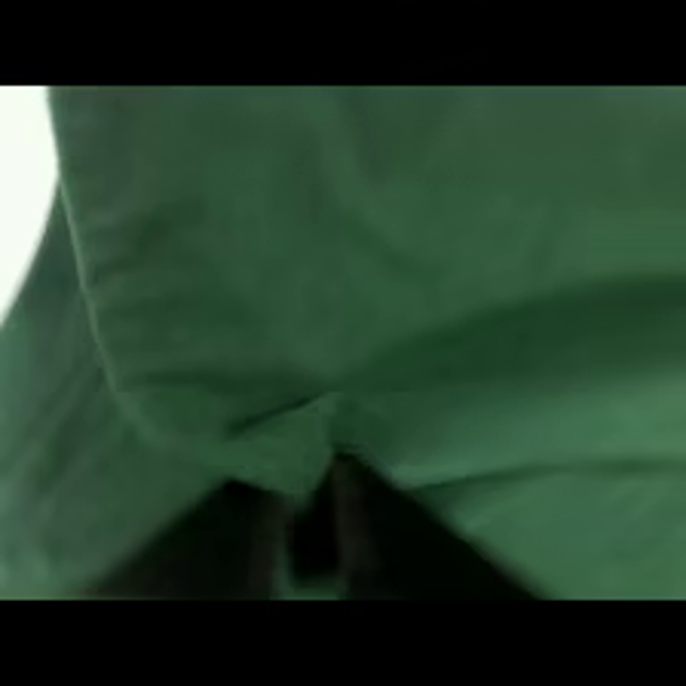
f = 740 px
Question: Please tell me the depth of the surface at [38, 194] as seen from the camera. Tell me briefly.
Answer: From where the picture was taken, the surface at [38, 194] is about 6.6 in away.

